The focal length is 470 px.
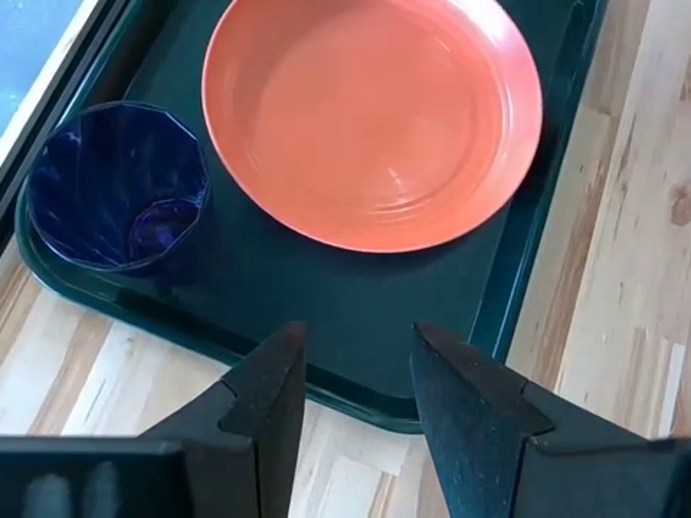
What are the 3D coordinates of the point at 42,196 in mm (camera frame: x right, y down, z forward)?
(-154, -32, 227)

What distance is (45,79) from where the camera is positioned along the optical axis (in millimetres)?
338

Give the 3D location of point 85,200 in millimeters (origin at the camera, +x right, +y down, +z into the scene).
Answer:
(-150, -34, 260)

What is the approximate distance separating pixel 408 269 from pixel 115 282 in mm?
211

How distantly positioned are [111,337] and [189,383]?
2.50 inches

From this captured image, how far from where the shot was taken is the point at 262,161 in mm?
341

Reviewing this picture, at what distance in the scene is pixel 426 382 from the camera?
0.095m

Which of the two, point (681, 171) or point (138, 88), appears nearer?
point (138, 88)

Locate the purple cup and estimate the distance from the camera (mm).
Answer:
(120, 187), 283 mm

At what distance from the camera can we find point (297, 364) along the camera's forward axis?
0.085m

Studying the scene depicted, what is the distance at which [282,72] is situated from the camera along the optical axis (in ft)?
1.205

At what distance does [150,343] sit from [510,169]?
0.288 m

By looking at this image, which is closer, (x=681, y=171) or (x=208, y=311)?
(x=208, y=311)

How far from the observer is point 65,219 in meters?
0.243

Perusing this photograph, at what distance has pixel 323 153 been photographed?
0.358 meters

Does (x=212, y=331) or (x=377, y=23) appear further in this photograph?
(x=377, y=23)

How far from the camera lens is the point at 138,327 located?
302 mm

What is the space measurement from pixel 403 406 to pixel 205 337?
0.469ft
